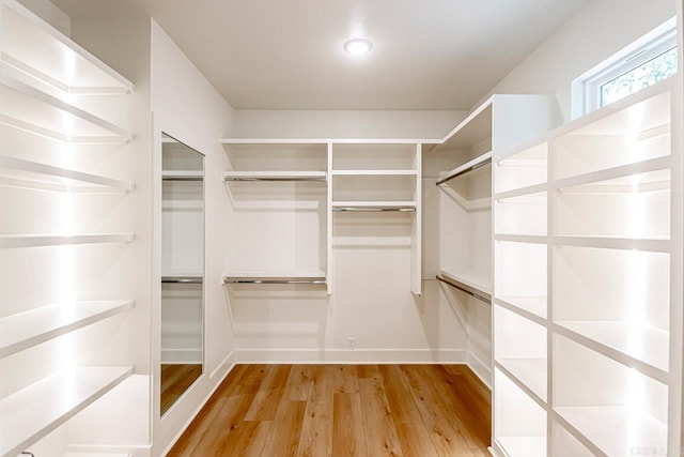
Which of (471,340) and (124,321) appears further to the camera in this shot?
(471,340)

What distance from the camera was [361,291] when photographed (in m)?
3.75

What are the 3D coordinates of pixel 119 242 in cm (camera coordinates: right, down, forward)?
(-121, 8, 200)

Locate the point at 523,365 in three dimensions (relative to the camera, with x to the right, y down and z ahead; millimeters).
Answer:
(1027, 776, 2088)

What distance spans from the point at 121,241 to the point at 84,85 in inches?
34.8

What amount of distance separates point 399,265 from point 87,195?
267cm

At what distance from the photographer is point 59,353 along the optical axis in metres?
2.04

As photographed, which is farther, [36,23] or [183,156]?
[183,156]

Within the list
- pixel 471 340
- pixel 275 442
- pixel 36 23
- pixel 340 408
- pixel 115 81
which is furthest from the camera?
pixel 471 340

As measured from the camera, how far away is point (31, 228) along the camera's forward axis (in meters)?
1.85

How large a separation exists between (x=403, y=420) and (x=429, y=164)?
237 centimetres

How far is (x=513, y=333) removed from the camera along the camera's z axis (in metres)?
2.19

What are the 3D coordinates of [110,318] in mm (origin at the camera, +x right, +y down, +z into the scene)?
(-1312, 509, 2088)

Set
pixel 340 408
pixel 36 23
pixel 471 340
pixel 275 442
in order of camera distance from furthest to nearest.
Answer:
pixel 471 340, pixel 340 408, pixel 275 442, pixel 36 23

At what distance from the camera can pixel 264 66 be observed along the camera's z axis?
2.76 m

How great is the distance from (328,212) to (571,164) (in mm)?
2075

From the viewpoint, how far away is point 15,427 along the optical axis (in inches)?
57.2

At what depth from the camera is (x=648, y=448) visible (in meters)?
1.27

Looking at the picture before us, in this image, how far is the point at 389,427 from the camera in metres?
2.52

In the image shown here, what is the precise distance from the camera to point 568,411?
1.59 meters

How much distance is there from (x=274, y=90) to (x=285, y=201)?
107 centimetres

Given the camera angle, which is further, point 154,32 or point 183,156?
point 183,156

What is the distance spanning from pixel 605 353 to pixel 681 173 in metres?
0.68
